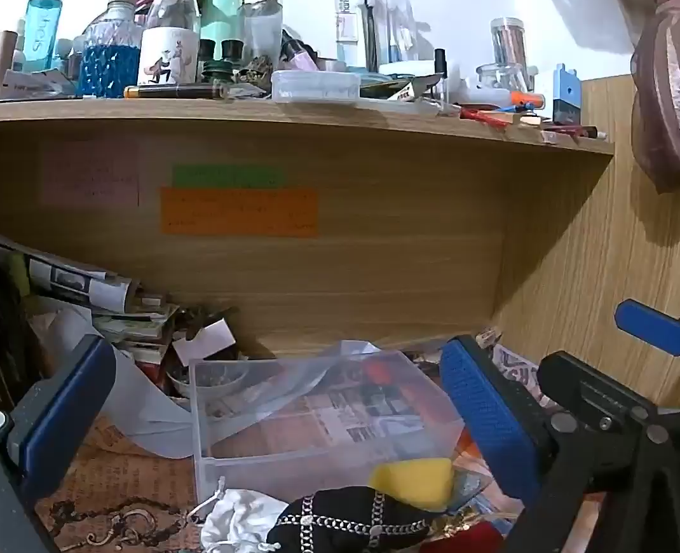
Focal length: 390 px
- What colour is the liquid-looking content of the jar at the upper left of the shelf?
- The content of the jar is blue.
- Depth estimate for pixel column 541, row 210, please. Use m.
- 0.517 meters.
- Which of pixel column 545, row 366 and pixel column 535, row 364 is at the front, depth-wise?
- Pixel column 545, row 366.
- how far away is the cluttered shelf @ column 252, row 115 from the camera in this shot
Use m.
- 0.258 meters.
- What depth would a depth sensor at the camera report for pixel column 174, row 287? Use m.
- 0.486 meters.
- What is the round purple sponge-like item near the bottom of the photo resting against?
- It's yellow, not purple, and blocky; it's against the clear container.
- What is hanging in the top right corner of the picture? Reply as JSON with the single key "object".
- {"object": "brownish-purple pouch or bag"}
